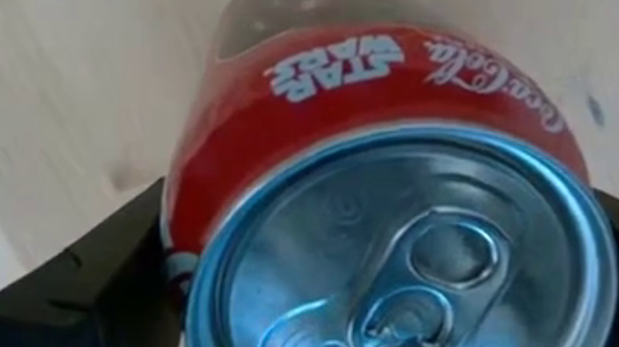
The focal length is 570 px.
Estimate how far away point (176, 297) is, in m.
0.079
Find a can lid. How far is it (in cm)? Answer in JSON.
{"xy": [404, 291], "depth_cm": 7.8}
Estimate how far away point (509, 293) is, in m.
0.080
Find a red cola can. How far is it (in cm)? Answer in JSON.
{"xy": [388, 232], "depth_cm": 7.7}
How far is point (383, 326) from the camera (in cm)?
7.9
